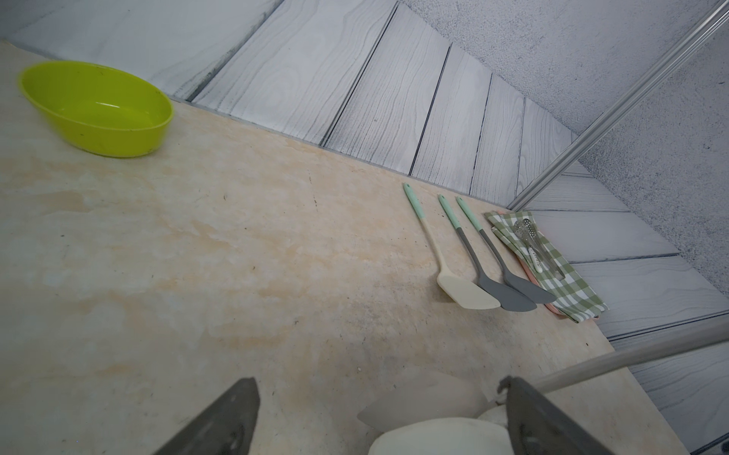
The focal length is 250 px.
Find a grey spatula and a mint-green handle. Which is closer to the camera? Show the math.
Grey spatula: at (540, 296), depth ≈ 50.2 cm
Mint-green handle: at (459, 200), depth ≈ 66.3 cm
Depths: 50.2 < 66.3
Closer: grey spatula
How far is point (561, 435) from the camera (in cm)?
6.6
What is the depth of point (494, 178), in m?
0.739
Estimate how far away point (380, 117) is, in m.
0.516
